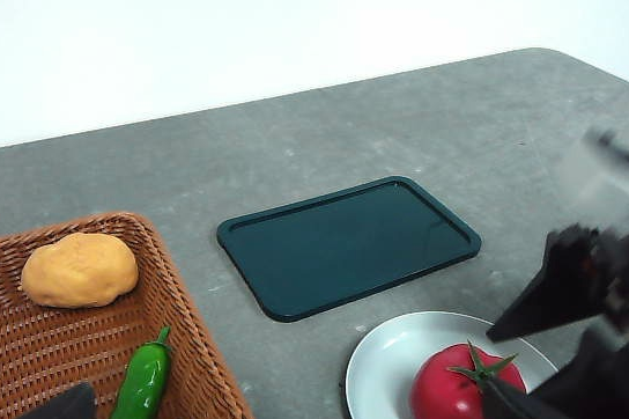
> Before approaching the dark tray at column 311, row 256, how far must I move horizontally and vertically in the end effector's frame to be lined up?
right: 0.8 in, down: 4.4 in
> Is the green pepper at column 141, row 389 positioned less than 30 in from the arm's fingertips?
yes
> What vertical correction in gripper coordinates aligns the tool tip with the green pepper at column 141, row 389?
down: 5.8 in
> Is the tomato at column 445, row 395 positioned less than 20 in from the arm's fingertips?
yes
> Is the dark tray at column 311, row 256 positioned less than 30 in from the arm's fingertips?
yes
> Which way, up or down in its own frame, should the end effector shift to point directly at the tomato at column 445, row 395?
down
